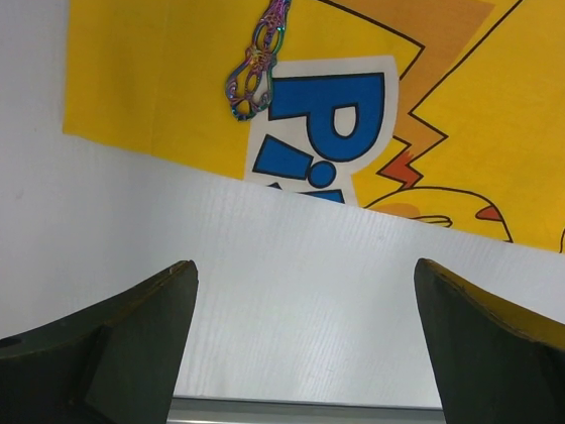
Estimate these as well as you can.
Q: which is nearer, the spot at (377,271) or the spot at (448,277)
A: spot at (448,277)
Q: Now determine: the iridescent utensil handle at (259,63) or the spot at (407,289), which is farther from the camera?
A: spot at (407,289)
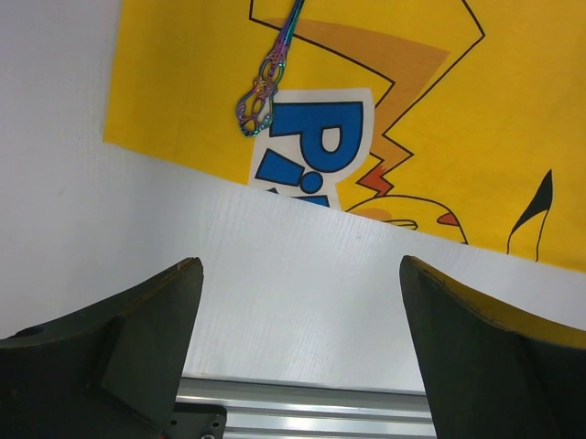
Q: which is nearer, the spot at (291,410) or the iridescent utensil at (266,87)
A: iridescent utensil at (266,87)
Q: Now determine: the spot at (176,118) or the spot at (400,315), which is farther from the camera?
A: spot at (400,315)
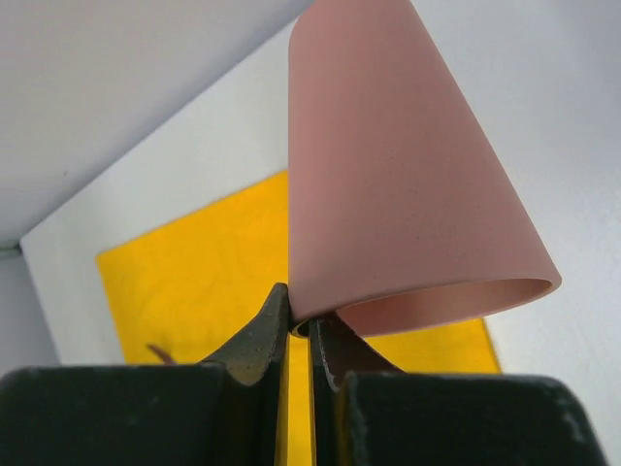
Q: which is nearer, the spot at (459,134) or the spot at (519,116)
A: spot at (459,134)
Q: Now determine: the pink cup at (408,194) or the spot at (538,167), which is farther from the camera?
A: spot at (538,167)
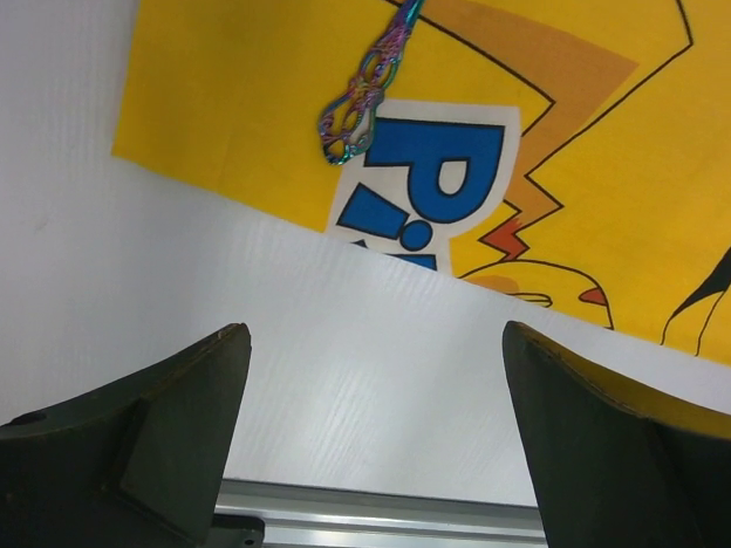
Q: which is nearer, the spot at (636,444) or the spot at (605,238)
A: spot at (636,444)
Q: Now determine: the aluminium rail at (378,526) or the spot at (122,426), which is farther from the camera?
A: aluminium rail at (378,526)
